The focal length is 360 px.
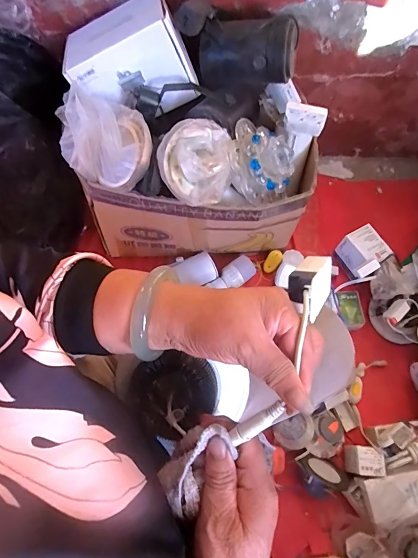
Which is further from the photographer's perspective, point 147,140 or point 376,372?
point 376,372

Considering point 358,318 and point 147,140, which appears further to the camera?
point 358,318

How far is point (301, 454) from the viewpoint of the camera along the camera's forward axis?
28.21 inches

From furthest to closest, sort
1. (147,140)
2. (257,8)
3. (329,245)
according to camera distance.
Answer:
(329,245) → (257,8) → (147,140)

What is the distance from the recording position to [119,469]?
0.225m

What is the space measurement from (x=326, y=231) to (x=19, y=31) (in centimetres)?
80.8

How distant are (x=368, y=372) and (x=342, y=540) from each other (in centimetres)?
34.4

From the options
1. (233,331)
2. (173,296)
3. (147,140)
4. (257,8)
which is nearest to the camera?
(233,331)

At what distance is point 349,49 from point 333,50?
0.032 meters

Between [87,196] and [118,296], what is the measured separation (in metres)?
0.483

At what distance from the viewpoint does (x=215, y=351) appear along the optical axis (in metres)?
0.238

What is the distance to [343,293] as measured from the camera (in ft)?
2.766

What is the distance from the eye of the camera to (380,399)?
0.821m

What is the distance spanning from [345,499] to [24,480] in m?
0.698

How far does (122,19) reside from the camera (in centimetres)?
60.7

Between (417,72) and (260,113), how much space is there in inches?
13.82

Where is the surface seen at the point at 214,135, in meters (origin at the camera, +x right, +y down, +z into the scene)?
(0.010, -0.237, 0.598)

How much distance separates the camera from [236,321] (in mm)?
231

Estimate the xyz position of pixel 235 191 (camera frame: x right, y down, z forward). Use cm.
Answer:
(4.9, -16.2, 66.8)

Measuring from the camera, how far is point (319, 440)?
29.09 inches

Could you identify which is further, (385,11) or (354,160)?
(354,160)

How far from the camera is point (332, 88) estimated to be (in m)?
0.816

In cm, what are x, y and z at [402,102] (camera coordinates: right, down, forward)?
(45.5, -41.5, 85.1)
